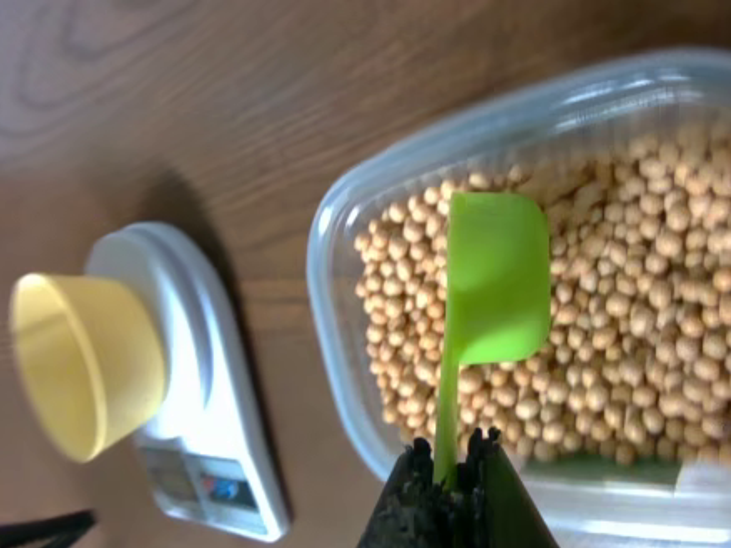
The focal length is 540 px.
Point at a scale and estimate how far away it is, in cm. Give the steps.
Pixel: (201, 441)
Opposite edges: (140, 224), (226, 530)
Span in the image = √((226 - 140)² + (530 - 224)²) = 318 px
Actual span ≈ 21.8 cm
Depth = focal length · actual span / span in the image = 540 · 21.8 / 318 = 37.0 cm
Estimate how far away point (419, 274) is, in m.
0.19
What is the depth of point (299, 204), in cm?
29.6
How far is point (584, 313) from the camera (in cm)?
16.8
